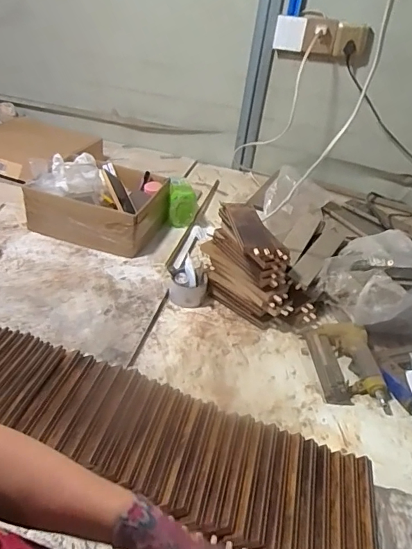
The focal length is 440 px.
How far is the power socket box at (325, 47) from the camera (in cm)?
129.7
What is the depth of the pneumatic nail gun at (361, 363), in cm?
86.4
